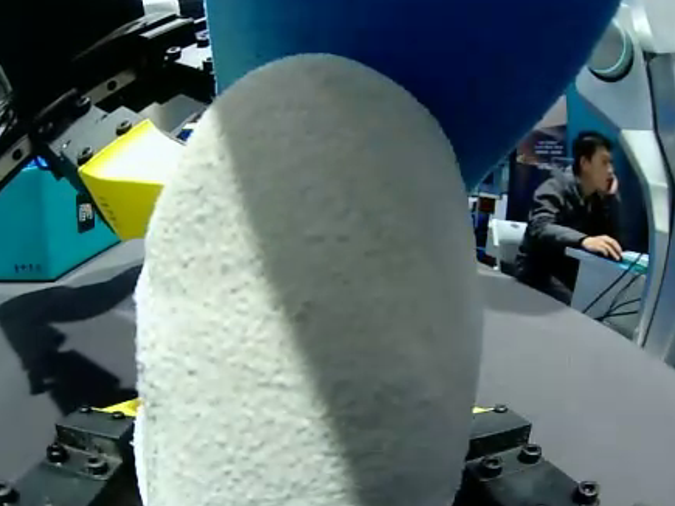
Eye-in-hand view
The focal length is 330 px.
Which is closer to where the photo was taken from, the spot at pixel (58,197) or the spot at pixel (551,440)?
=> The spot at pixel (551,440)
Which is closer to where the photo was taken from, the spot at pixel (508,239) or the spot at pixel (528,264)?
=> The spot at pixel (528,264)
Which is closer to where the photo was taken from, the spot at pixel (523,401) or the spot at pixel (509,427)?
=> The spot at pixel (509,427)
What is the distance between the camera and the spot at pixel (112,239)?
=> 46.1 centimeters
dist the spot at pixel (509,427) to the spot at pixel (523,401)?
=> 12.2 centimeters
